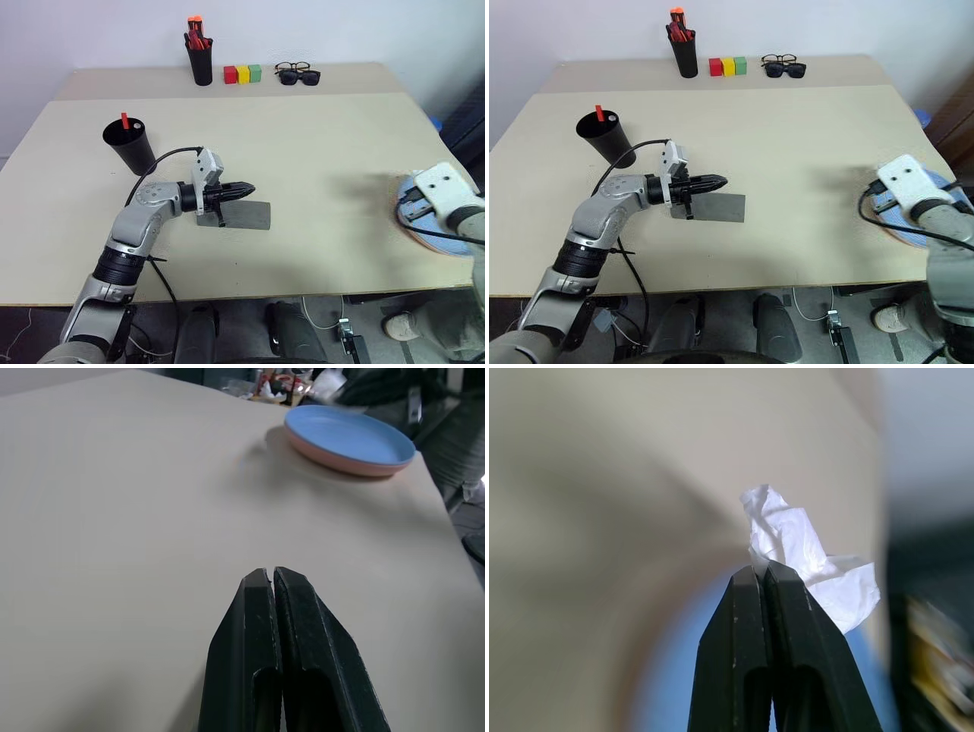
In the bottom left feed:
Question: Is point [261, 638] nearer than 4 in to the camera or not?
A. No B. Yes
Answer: B.

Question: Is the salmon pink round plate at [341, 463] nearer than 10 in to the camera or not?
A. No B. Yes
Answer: A.

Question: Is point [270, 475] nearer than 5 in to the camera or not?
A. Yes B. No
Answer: B.

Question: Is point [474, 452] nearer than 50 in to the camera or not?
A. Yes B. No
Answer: A.

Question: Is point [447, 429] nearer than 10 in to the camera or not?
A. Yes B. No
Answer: B.

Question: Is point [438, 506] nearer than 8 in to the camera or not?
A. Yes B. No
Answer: B.

